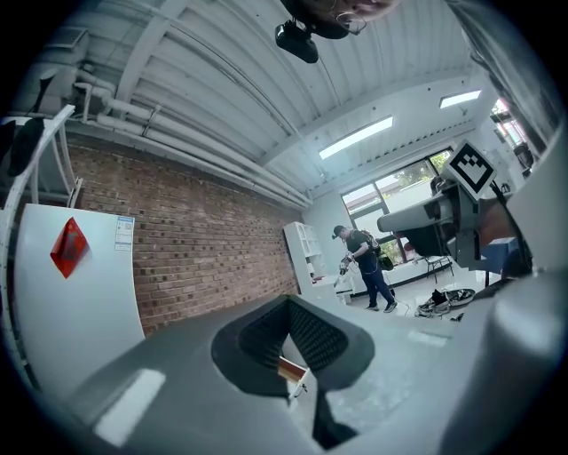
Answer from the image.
What's the depth of the spot at (315, 153) in this frame? Estimated at 2.2 meters.
Can you tell if the spot at (318, 179) is more than 6.6 meters away from the camera? no
Give me the depth of the spot at (269, 203). Estimated at 2.5 meters.
Relative to the camera, is the spot at (241, 179) nearer than the spot at (207, 296)? no
I'm checking: the spot at (245, 180) further than 3.1 meters from the camera? no
